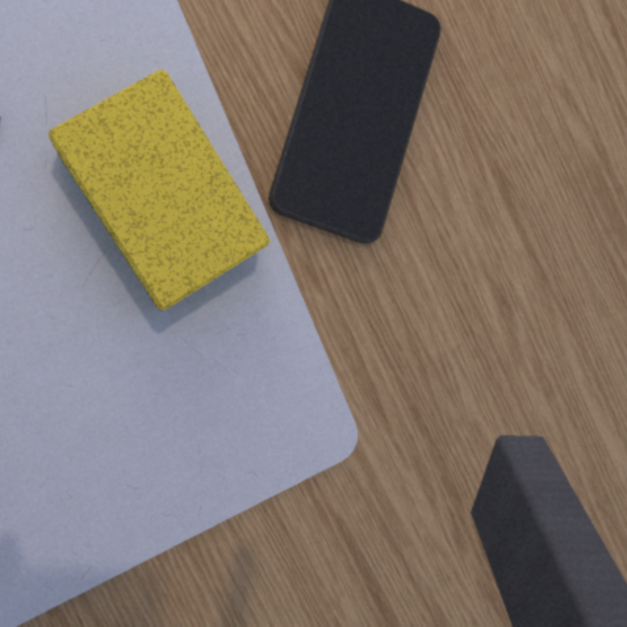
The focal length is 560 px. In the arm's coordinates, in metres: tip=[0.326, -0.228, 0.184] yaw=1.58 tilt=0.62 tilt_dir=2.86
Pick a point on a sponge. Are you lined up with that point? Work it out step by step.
Sponge: pixel (159, 188)
Where the gripper would land if lowered straight down: (163, 367)
Offset right in the image ~ -0.005 m
Offset up in the image ~ 0.097 m
Image right, in the arm's axes = (cos(yaw), sin(yaw)) = (cos(1.58), sin(1.58)) = (-0.009, 1.000)
Image up, in the arm's axes = (-sin(yaw), cos(yaw)) = (-1.000, -0.009)
Move = offset right * image right + offset up * image up = -0.005 * (-0.009, 1.000) + 0.097 * (-1.000, -0.009) = (-0.097, -0.006) m
Target = tip + move = (0.326, -0.228) + (-0.097, -0.006) = (0.229, -0.234) m
Distance to move = sqrt((-0.097)**2 + (-0.006)**2) = 0.097 m
Lined up (within 0.02 m)? 0.097 >= 0.02, so no
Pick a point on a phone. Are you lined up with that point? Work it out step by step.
Phone: pixel (355, 116)
Where the gripper would land if lowered straight down: (163, 367)
Offset right in the image ~ 0.113 m
Offset up in the image ~ 0.155 m
Image right, in the arm's axes = (cos(yaw), sin(yaw)) = (cos(1.58), sin(1.58)) = (-0.009, 1.000)
Image up, in the arm's axes = (-sin(yaw), cos(yaw)) = (-1.000, -0.009)
Move = offset right * image right + offset up * image up = 0.113 * (-0.009, 1.000) + 0.155 * (-1.000, -0.009) = (-0.156, 0.112) m
Target = tip + move = (0.326, -0.228) + (-0.156, 0.112) = (0.170, -0.116) m
Distance to move = sqrt((-0.156)**2 + 0.112**2) = 0.192 m
Lined up (within 0.02 m)? 0.192 >= 0.02, so no
